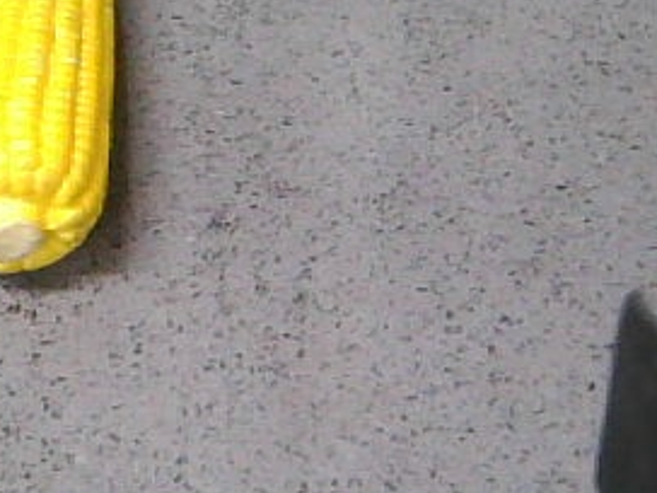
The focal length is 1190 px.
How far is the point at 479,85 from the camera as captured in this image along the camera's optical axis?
1.291ft

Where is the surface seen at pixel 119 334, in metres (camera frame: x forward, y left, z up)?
(0.329, 0.057, -0.024)

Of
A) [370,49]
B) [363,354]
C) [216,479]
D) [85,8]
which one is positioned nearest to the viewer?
[216,479]

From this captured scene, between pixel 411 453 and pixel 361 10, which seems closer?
pixel 411 453

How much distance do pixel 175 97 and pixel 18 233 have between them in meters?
0.094

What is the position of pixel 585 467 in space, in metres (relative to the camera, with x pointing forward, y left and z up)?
(0.310, -0.064, -0.054)

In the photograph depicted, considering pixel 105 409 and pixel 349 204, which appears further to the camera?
pixel 349 204

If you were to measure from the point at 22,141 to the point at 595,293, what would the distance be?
16.4 centimetres

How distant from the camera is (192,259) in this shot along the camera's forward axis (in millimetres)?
346

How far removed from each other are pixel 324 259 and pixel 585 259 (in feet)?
0.246

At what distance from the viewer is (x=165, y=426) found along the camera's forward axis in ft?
1.025

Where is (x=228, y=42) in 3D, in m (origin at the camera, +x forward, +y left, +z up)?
(0.404, 0.034, 0.070)

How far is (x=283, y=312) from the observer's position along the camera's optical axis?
0.335 m

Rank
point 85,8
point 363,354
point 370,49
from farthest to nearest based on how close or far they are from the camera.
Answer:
point 370,49 → point 85,8 → point 363,354

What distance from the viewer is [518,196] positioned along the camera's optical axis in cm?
36.4

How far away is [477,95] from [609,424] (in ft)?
0.928

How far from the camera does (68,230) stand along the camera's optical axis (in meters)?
0.318

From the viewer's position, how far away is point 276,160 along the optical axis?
37.1 centimetres

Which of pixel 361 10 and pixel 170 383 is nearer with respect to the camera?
pixel 170 383

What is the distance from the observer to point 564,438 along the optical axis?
315mm

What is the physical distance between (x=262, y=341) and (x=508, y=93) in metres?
0.126

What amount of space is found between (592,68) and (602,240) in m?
0.074

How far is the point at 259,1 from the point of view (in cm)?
41.9
